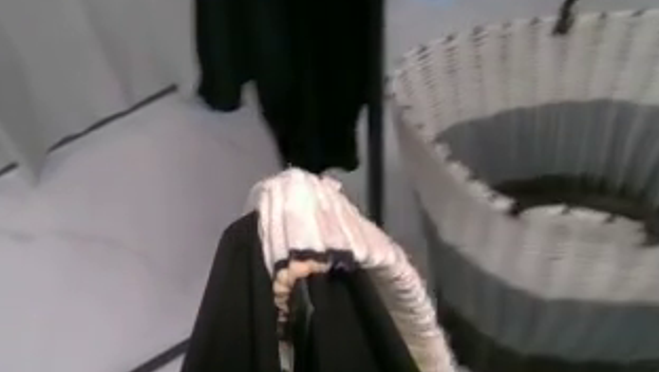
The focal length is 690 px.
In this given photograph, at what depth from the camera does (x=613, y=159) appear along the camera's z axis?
106.9cm

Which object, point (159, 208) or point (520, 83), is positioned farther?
point (159, 208)

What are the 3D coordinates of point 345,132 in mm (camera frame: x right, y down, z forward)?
(14, -60, 819)

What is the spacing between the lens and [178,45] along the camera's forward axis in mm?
1430

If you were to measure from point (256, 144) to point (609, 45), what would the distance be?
2.304 feet

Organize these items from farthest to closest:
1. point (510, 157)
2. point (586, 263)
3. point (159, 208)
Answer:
point (159, 208) > point (510, 157) > point (586, 263)

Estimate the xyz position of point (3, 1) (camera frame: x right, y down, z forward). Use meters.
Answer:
(-0.586, -0.334, 1.199)

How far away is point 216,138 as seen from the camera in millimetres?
1441

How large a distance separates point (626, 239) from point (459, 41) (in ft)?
1.074

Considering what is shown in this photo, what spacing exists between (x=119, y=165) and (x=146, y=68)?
0.225m

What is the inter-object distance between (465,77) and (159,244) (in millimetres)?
633

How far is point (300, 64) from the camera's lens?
2.168 feet

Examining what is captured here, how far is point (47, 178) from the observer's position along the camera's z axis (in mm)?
1384

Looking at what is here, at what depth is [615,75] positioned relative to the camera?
0.961 m

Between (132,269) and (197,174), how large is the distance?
0.816 ft

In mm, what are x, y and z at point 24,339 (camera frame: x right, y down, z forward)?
(-539, 270, 1142)

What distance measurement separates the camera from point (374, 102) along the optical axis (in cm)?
87.2

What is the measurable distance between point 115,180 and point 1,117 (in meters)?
0.253

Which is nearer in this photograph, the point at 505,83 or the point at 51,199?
the point at 505,83

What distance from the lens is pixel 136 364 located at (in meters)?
1.104

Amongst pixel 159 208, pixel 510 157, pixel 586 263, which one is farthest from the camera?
pixel 159 208

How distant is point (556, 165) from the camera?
3.597 ft
